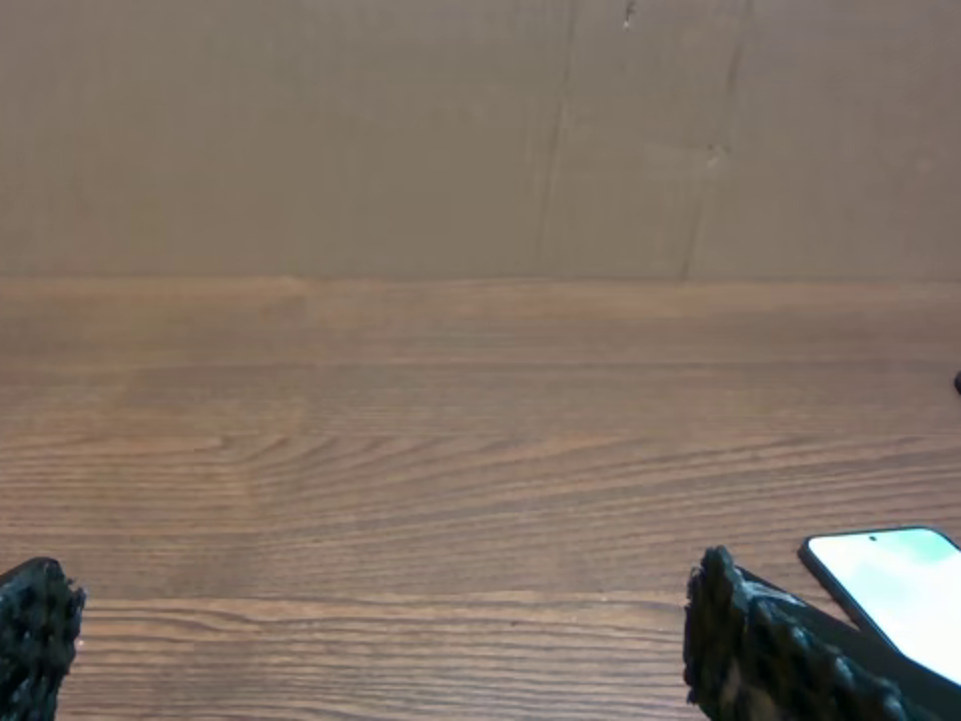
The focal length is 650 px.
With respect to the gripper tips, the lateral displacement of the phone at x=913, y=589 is 0.243m to the right.
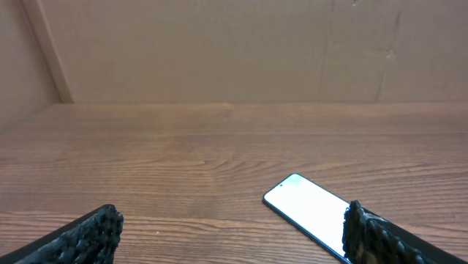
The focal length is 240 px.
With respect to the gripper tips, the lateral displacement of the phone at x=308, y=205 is 0.095m to the right.
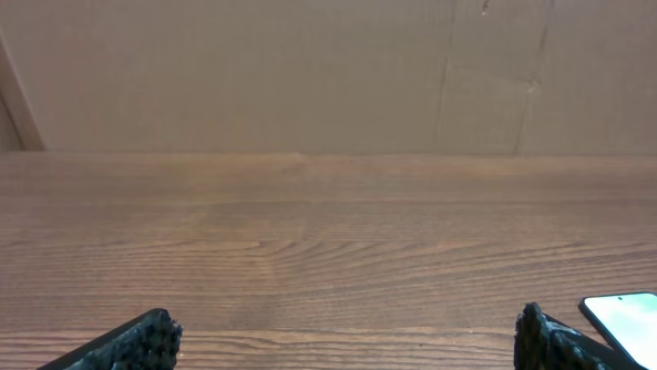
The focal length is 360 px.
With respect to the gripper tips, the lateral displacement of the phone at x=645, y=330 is 0.244m to the right.
